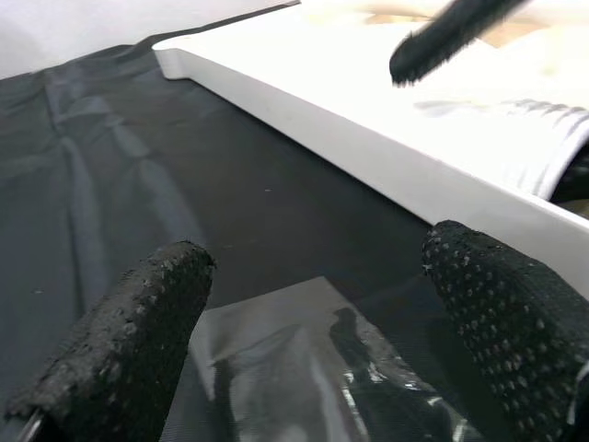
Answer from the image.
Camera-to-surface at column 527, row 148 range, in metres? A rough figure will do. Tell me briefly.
About 0.13 m from the camera.
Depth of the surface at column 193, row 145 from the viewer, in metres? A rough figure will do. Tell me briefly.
0.27 m.
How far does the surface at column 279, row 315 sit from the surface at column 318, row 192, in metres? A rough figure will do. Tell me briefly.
Around 0.08 m, point to point.
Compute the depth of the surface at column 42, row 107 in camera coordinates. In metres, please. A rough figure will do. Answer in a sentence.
The surface at column 42, row 107 sits about 0.39 m away.
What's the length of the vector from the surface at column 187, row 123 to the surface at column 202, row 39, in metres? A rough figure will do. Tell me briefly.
Looks like 0.16 m.
